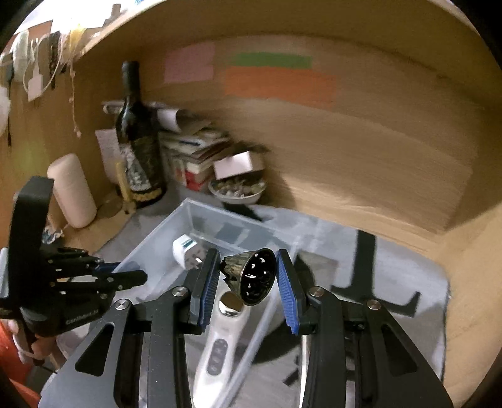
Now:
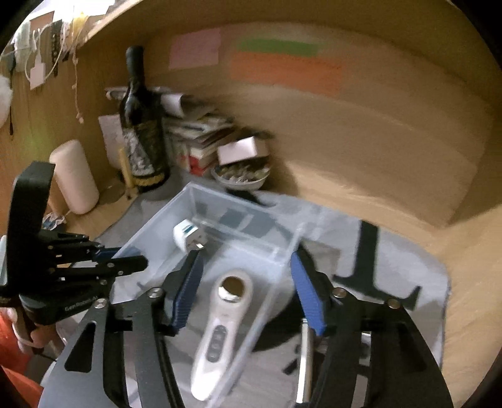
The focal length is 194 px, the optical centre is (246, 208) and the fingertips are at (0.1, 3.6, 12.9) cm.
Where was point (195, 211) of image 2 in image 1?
[192, 226]
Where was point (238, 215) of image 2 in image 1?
[235, 229]
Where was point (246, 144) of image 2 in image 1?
[242, 158]
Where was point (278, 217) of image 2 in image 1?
[275, 231]
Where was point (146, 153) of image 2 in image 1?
[142, 169]
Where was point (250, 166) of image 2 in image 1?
[246, 180]
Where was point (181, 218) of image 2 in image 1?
[179, 233]
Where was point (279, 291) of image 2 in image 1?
[277, 303]
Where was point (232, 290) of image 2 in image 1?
[231, 304]
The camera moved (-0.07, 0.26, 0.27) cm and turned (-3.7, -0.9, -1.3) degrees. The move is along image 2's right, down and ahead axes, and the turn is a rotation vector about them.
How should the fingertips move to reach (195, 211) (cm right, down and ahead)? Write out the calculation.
Match in image 1: (192, 226)
Lens distortion: small
With the camera's turn undone = (192, 226) rotated by (3.7, 0.9, 1.3) degrees = (195, 212)
Parallax in y = 212 − 211 = 1 px, too small to triangulate
Estimated depth ≈ 28.5 cm
Right of the camera ≈ -7.7 cm
Down from the camera ≈ 0.5 cm
From the fingertips = (right, down, depth) − fingertips = (-7.7, 0.5, 28.5) − (0.1, 3.6, 12.9) = (-7.8, -3.1, 15.6) cm
Is that point where the fingertips would close? no
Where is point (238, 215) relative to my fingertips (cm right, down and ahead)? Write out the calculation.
Match in image 1: (235, 229)
Lens distortion: small
With the camera's turn undone = (235, 229) rotated by (3.7, 0.9, 1.3) degrees = (238, 216)
Parallax in y = 216 − 215 = 1 px, too small to triangulate
Estimated depth ≈ 24.9 cm
Right of the camera = (x − centre x) × depth / focal length = (238 − 246) × 24.9 / 194 = -1.0 cm
Down from the camera = (y − centre y) × depth / focal length = (215 − 208) × 24.9 / 194 = 0.9 cm
From the fingertips = (right, down, depth) − fingertips = (-1.0, 0.9, 24.9) − (0.1, 3.6, 12.9) = (-1.1, -2.7, 12.0) cm
Is that point where the fingertips would close? no
